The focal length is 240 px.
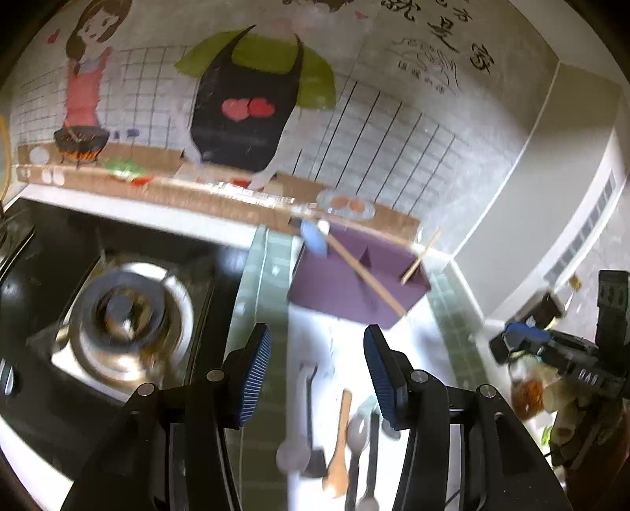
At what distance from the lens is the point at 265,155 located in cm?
37.1

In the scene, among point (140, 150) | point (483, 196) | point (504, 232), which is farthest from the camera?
point (483, 196)

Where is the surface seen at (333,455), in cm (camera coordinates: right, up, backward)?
(1.9, -21.2, -20.9)

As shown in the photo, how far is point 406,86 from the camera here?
0.29 metres

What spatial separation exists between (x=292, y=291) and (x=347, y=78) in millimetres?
335

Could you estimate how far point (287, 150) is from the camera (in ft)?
1.21

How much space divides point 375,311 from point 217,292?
22.5 cm

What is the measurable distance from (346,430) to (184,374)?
7.65 inches

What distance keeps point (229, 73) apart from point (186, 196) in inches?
9.32

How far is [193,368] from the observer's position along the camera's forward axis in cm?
22.6

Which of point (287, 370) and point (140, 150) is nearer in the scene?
point (287, 370)

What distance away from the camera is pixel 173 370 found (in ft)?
0.69

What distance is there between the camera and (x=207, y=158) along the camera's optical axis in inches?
14.35

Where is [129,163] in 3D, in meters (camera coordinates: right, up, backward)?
(-0.366, 0.201, -0.339)

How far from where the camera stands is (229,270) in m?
0.35

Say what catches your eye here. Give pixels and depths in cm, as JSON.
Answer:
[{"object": "purple box", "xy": [339, 283], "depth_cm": 31.0}]

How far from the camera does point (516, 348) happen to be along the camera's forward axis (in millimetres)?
366

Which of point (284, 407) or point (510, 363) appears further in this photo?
point (510, 363)
